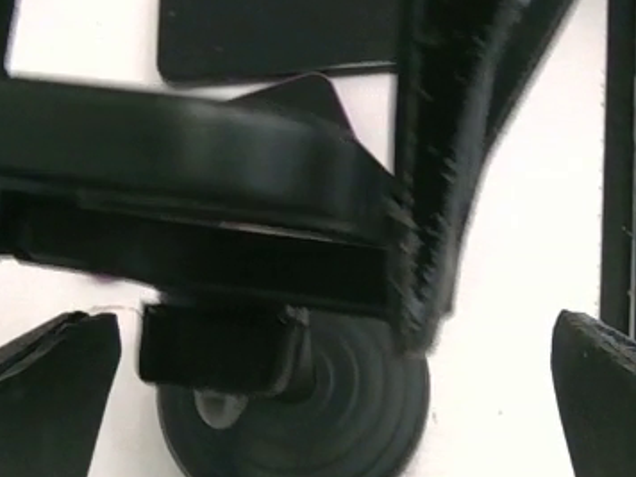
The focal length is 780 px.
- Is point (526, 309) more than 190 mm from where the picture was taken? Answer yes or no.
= yes
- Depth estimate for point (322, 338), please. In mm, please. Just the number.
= 333
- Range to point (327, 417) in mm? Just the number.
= 323
